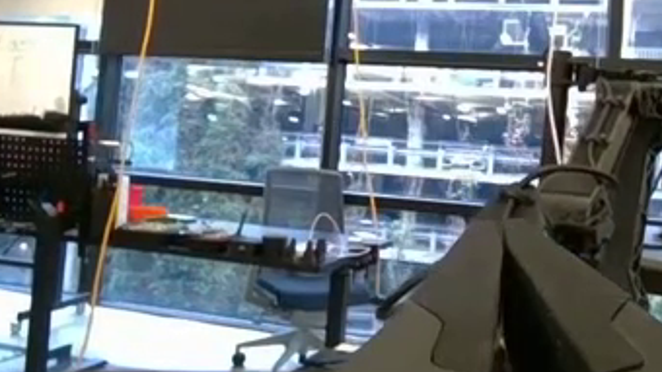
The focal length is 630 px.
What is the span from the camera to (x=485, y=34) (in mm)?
2966

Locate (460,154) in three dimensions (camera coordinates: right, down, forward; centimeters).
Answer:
(65.1, -15.5, 309.4)

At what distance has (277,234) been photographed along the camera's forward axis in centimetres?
220.7

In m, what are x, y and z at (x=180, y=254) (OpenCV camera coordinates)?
(-0.488, 0.222, 2.236)

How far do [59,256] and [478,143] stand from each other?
1916 millimetres

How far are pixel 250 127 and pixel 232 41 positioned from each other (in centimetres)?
46.1

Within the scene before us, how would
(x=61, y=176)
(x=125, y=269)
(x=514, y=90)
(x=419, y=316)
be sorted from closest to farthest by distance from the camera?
(x=419, y=316)
(x=61, y=176)
(x=514, y=90)
(x=125, y=269)

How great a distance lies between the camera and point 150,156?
144.13 inches

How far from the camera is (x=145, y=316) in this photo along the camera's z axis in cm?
386.4

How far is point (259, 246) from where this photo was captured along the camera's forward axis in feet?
7.030

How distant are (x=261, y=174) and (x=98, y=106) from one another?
3.390 feet

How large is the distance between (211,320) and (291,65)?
147.7 cm

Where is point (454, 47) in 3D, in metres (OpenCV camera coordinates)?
(0.613, -0.682, 3.026)

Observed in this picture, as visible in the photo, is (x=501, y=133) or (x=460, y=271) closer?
(x=460, y=271)

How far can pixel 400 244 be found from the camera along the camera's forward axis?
3228 millimetres

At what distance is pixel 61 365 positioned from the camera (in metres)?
3.040

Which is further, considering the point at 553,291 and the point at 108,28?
the point at 108,28

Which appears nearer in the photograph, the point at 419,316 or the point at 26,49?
the point at 419,316

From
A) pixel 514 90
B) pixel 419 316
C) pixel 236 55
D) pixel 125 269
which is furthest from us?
pixel 125 269

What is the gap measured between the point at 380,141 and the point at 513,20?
0.899 meters

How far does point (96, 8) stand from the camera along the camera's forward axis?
3636 millimetres

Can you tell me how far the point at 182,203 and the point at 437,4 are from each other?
5.674 feet

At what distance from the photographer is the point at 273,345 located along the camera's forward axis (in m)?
3.406
